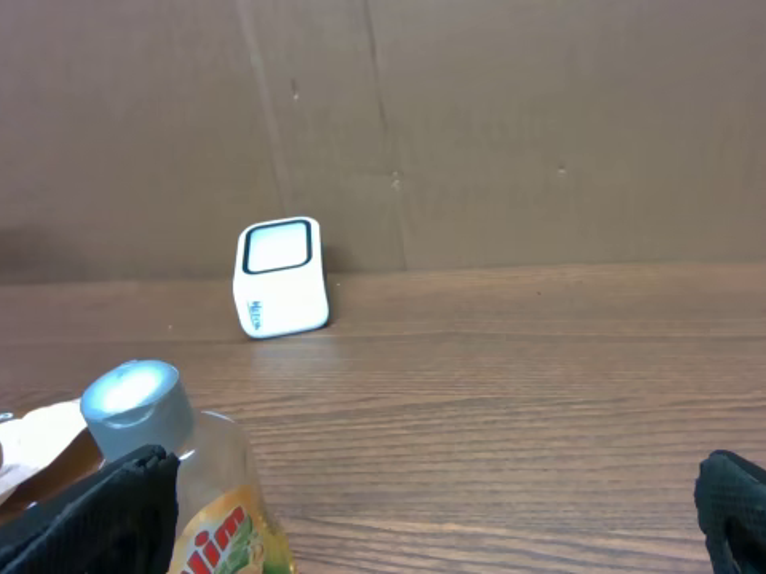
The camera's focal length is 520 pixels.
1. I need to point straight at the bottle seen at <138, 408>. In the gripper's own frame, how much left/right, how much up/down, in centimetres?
10.5cm left and 3.8cm down
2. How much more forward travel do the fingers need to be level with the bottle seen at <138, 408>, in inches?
2.6in
